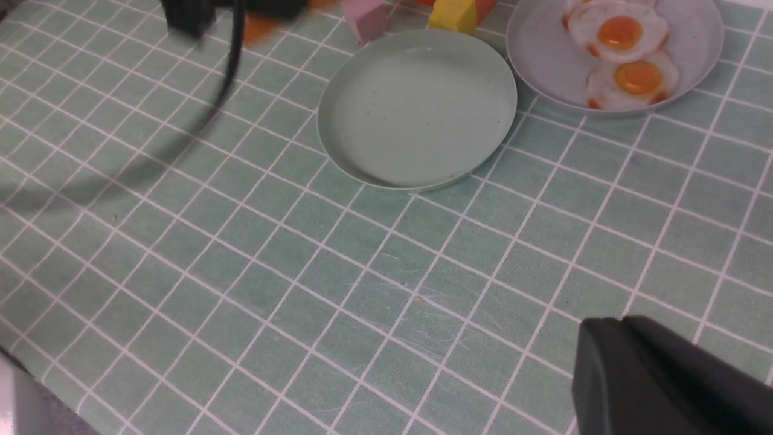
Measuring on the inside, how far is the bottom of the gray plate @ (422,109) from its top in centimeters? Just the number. 1.4
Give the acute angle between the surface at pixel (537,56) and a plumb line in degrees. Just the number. 86
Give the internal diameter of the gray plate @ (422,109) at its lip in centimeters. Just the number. 17.2
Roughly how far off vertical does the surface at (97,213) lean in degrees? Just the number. 90
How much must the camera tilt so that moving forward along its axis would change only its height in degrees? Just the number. 32
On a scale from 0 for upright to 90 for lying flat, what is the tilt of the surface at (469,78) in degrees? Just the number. 85
